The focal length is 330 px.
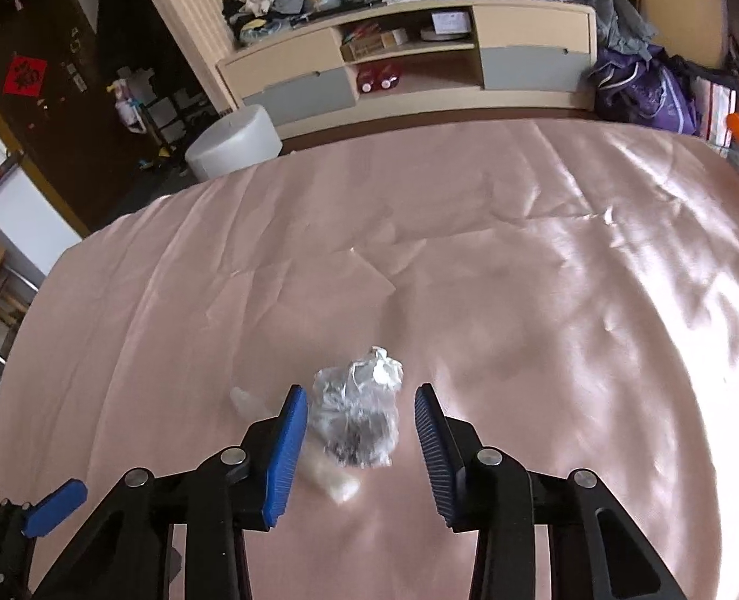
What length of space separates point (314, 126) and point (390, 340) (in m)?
1.349

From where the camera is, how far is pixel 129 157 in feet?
5.594

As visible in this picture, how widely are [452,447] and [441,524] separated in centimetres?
6.0

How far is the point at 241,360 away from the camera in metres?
0.184

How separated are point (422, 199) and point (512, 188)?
0.067 metres

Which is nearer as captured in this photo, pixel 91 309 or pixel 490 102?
pixel 91 309

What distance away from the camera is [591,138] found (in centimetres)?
23.0

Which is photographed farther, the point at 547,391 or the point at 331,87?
the point at 331,87

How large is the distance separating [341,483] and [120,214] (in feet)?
6.977

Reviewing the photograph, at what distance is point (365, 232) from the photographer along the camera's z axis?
0.725ft

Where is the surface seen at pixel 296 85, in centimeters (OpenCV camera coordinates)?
(-28.1, -86.1, 110.3)

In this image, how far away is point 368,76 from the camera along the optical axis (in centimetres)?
115.7

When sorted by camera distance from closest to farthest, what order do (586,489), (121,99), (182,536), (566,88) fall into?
(586,489)
(182,536)
(566,88)
(121,99)

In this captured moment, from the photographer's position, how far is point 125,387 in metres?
0.194

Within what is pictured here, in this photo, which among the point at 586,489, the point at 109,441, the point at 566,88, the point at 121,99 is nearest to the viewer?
the point at 586,489

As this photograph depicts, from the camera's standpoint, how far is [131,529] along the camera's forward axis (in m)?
0.043

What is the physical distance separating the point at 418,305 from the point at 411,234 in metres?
0.056

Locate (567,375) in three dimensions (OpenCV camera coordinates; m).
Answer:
(0.093, 0.034, 0.133)

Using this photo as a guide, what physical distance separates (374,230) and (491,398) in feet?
0.435

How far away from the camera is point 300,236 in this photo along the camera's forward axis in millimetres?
235

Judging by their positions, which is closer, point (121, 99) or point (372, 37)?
point (372, 37)

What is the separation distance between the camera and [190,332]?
0.684ft

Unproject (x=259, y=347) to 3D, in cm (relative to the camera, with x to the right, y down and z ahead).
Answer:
(-6.5, 2.8, 18.7)
